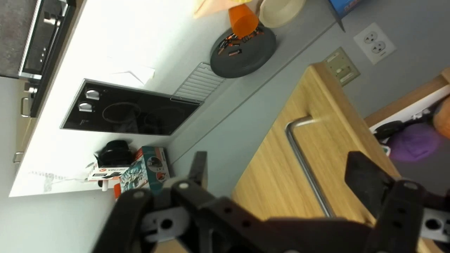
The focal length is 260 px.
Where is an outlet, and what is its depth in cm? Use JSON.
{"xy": [372, 40], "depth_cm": 76.0}
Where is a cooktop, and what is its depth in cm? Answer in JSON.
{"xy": [113, 108], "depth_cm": 104.8}
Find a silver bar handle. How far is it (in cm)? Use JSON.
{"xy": [24, 115], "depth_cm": 123.0}
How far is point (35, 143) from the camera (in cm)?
109.0
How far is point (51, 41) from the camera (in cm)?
93.9
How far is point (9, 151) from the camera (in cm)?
163.7
